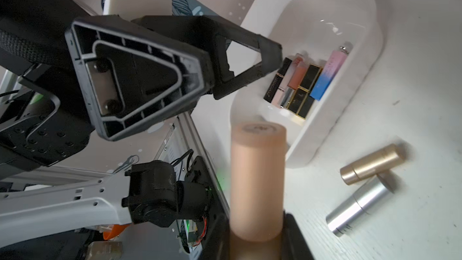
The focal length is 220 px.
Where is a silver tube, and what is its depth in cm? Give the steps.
Location: (373, 190)
Edges: (330, 230), (385, 181)
Apparent span = sqrt((385 - 330)**2 + (230 - 181)**2) = 74 px
True span ~ 7.6 cm
Depth = focal length * true span / apparent span = 220 * 7.6 / 74 = 22.6 cm
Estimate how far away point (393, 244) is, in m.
0.212
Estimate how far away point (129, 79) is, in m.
0.123
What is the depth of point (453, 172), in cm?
19.8
